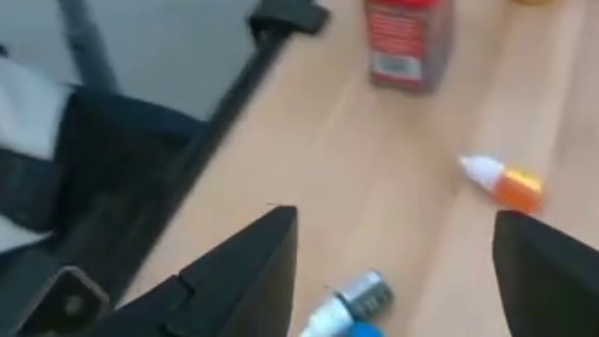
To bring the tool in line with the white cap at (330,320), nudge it left.
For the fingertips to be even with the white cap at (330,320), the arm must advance 119 mm.
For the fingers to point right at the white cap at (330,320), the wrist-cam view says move down.
